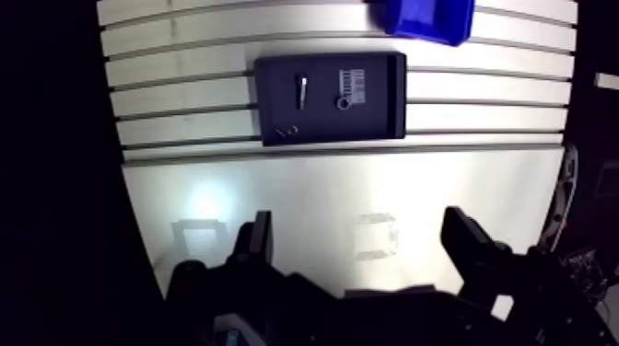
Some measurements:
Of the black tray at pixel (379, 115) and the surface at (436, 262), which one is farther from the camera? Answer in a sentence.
Of the surface at (436, 262) and the black tray at pixel (379, 115), the more remote from the camera is the surface at (436, 262).

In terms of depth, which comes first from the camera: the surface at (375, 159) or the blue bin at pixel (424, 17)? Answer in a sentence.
For the surface at (375, 159) versus the blue bin at pixel (424, 17), closer to the camera is the blue bin at pixel (424, 17).

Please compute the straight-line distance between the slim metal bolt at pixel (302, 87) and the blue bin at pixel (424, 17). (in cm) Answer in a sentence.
A string stretched from the slim metal bolt at pixel (302, 87) to the blue bin at pixel (424, 17) would measure 21 centimetres.

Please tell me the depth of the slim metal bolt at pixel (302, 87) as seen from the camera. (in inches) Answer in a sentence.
Measured from the camera, the slim metal bolt at pixel (302, 87) is 19 inches away.

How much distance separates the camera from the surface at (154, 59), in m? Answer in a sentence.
The camera sees the surface at (154, 59) at a depth of 0.47 metres.

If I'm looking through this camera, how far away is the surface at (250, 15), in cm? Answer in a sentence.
From the viewpoint of this photo, the surface at (250, 15) is 45 centimetres away.

